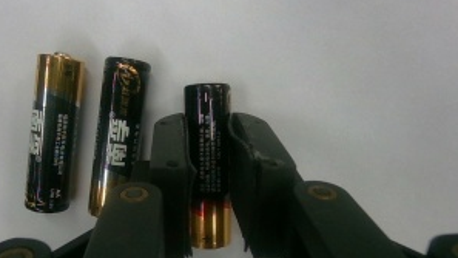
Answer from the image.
### Hey, how wide's the battery at pixel column 59, row 68, in centimetres?
1.4

### In the real world, how long is the battery at pixel column 59, row 68, in centimetres?
4.9

### What's the distance from my viewpoint to the battery at pixel column 59, row 68, in centimetres?
10.1

